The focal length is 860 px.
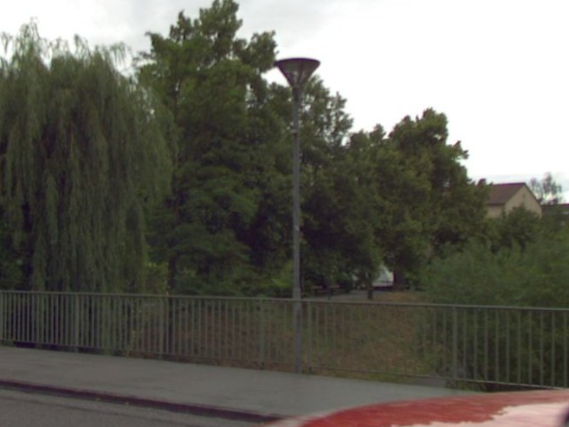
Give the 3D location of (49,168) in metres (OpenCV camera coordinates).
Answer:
(-6.24, -1.17, 22.16)

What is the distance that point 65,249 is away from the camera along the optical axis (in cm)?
2158

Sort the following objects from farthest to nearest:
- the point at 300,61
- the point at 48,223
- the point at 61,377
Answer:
the point at 48,223, the point at 300,61, the point at 61,377

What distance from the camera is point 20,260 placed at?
2179 cm

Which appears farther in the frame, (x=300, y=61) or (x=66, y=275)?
(x=66, y=275)

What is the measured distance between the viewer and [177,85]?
3214cm

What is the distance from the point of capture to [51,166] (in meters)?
22.2

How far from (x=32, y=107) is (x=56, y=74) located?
245 cm

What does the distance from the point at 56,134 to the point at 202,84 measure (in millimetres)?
9671

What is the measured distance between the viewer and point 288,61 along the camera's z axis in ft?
41.1

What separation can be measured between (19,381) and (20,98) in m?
13.0

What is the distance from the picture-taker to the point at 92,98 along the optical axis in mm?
22750

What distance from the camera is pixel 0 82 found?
2274 cm

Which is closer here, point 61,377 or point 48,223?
point 61,377

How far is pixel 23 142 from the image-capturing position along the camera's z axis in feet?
71.2

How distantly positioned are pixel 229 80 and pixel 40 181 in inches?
431

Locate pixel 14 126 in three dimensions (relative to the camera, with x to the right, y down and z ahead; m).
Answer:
(-7.33, -2.30, 22.52)

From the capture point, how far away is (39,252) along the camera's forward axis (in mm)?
21579

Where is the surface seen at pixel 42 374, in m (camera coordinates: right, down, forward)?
(-3.43, 2.21, 11.74)

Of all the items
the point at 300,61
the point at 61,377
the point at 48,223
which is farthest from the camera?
the point at 48,223

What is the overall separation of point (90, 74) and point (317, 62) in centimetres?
1139

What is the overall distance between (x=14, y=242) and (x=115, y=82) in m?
4.82
